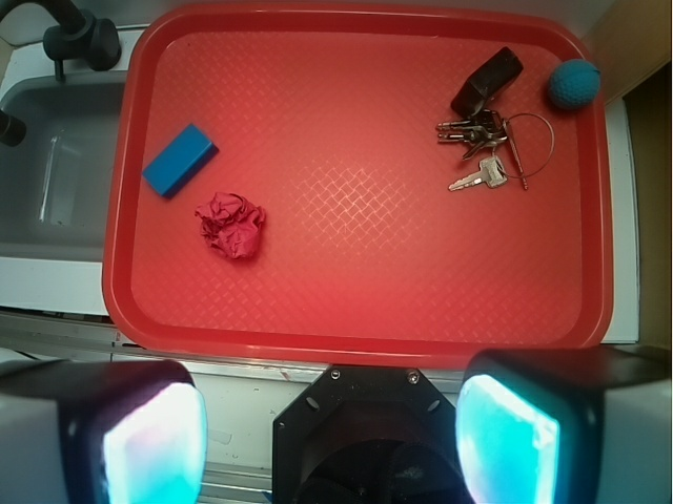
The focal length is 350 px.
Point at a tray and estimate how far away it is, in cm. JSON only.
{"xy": [358, 342], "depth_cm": 27.3}
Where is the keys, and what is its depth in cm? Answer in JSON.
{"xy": [491, 173], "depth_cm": 28.3}
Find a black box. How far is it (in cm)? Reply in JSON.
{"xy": [488, 81], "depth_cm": 25.7}
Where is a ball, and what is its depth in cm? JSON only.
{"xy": [574, 85], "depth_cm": 26.2}
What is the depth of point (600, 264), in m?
0.27
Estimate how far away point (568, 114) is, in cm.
29.1
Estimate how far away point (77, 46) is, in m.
0.29
